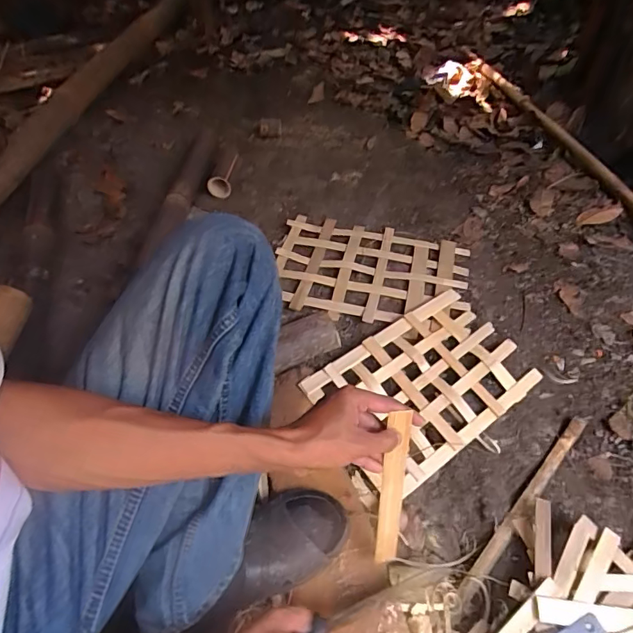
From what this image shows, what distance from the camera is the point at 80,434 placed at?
0.358 meters

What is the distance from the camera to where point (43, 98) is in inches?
53.89

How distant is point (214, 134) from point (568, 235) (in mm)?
925

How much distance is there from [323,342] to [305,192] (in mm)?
473

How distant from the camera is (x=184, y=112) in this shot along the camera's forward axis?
1.296m

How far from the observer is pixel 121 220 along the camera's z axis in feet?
3.408

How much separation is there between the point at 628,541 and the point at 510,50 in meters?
1.717

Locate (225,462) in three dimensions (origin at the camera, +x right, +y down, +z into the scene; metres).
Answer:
(-0.080, 0.129, 0.404)

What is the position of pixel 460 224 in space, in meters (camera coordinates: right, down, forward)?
(0.328, -0.210, 1.041)

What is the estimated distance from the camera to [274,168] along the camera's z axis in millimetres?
1195

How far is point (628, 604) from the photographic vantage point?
0.557 m

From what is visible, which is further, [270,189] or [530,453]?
[270,189]

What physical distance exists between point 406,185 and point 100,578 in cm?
103.6

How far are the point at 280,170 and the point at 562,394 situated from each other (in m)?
0.829

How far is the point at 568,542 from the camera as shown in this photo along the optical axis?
23.50 inches

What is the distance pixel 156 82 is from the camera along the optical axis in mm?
1488

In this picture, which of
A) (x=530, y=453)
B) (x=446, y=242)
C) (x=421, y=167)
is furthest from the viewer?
(x=421, y=167)

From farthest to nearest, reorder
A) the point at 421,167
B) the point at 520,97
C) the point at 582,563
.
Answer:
the point at 520,97, the point at 421,167, the point at 582,563

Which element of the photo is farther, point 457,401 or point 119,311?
point 457,401

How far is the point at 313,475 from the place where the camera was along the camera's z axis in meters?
0.652

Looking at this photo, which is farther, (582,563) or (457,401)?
(457,401)

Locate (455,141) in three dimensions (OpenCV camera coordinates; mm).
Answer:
(399, -502, 1309)

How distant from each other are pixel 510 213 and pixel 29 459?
105.8 centimetres
